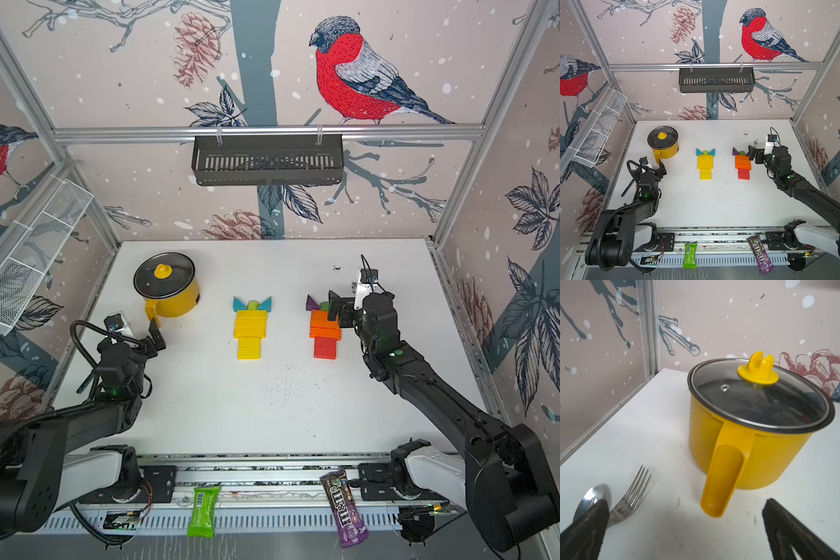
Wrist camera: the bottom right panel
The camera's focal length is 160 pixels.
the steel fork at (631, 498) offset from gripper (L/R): Left by 0.068 m
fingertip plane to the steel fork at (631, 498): 0.072 m
